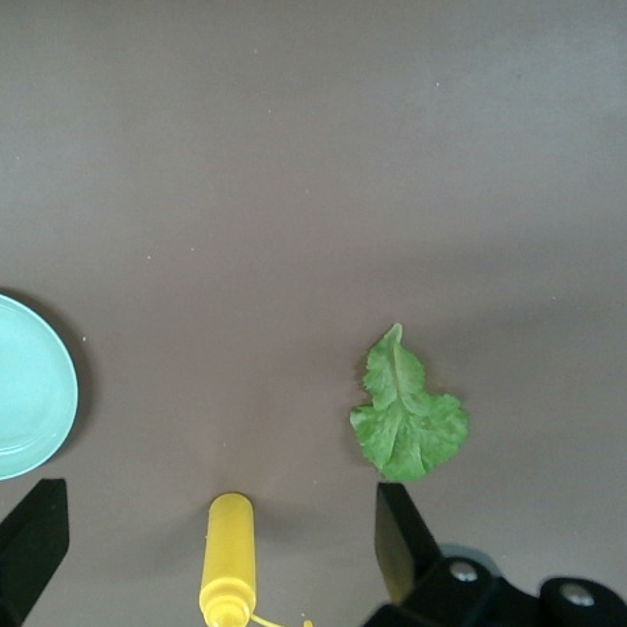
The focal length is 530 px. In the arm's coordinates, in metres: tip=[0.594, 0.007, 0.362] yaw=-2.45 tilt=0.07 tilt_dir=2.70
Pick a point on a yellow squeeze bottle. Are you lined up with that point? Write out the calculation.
Yellow squeeze bottle: at (228, 596)
Where the gripper would land: (235, 299)
Offset right in the picture ≈ -0.011 m
Offset up in the picture ≈ -0.222 m
Picture right, in the arm's axes = (cos(yaw), sin(yaw)) = (cos(-2.45), sin(-2.45)) = (-0.770, -0.638)
Picture up, in the arm's axes = (-sin(yaw), cos(yaw)) = (0.638, -0.770)
Move = offset right × picture right + offset up × picture up = -0.011 × (-0.770, -0.638) + (-0.222) × (0.638, -0.770) = (-0.133, 0.178) m
New position = tip + move = (0.594, 0.007) + (-0.133, 0.178) = (0.461, 0.185) m
Distance to move = √((-0.133)² + 0.178²) = 0.222 m
Lined up (within 0.02 m)? 0.222 ≥ 0.02, so no
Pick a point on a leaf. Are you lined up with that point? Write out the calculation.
Leaf: at (413, 429)
Where the gripper would land: (235, 299)
Offset right in the picture ≈ 0.183 m
Offset up in the picture ≈ -0.143 m
Picture right, in the arm's axes = (cos(yaw), sin(yaw)) = (cos(-2.45), sin(-2.45)) = (-0.770, -0.638)
Picture up, in the arm's axes = (-sin(yaw), cos(yaw)) = (0.638, -0.770)
Move = offset right × picture right + offset up × picture up = 0.183 × (-0.770, -0.638) + (-0.143) × (0.638, -0.770) = (-0.232, -0.007) m
New position = tip + move = (0.594, 0.007) + (-0.232, -0.007) = (0.362, 0.000) m
Distance to move = √((-0.232)² + (-0.007)²) = 0.232 m
Lined up (within 0.02 m)? 0.232 ≥ 0.02, so no
